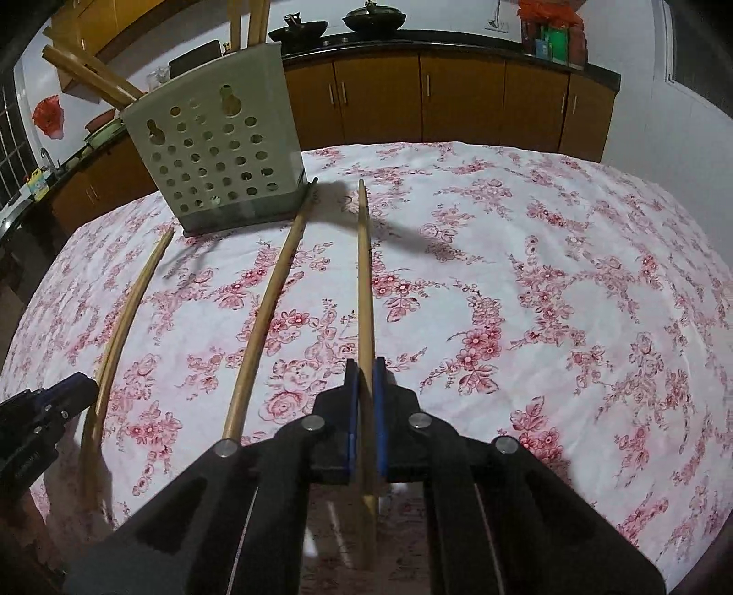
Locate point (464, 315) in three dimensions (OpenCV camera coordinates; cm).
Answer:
(5.5, 0.9, 14.9)

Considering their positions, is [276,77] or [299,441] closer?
[299,441]

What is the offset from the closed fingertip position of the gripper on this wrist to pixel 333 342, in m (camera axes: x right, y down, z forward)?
(-0.017, -0.013, 0.017)

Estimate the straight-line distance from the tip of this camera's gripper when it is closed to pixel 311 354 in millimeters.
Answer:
33

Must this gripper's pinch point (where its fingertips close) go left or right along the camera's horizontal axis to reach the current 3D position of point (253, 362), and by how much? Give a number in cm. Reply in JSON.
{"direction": "left", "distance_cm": 6.0}

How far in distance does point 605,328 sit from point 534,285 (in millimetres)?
58

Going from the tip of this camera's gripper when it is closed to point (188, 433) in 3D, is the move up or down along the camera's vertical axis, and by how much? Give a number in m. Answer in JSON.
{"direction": "down", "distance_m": 0.036}

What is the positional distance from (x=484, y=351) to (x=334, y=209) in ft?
0.527

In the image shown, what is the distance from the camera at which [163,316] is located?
0.556 ft

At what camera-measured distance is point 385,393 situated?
93 millimetres

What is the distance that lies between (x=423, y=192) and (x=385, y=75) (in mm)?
1162

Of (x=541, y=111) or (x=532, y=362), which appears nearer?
(x=532, y=362)

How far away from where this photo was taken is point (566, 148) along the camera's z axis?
1120 mm

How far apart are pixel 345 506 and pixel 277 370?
0.250 ft

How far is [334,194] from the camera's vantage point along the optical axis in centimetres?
24.1

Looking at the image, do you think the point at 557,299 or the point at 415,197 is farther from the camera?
the point at 415,197

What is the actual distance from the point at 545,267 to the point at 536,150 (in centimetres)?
152.1

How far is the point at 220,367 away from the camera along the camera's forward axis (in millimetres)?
141

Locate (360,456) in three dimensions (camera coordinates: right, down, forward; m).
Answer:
(-0.002, 0.068, 0.108)

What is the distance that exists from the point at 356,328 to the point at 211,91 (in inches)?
7.25

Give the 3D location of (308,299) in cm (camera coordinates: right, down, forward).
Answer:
(-3.4, 0.0, 16.7)

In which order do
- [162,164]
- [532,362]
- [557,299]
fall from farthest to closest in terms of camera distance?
[162,164]
[557,299]
[532,362]

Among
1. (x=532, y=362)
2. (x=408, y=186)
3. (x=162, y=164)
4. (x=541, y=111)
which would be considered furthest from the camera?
(x=541, y=111)

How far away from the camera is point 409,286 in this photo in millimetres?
166

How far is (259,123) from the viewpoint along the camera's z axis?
15.7 cm

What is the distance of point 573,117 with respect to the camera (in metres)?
0.958

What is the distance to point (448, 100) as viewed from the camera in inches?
41.04
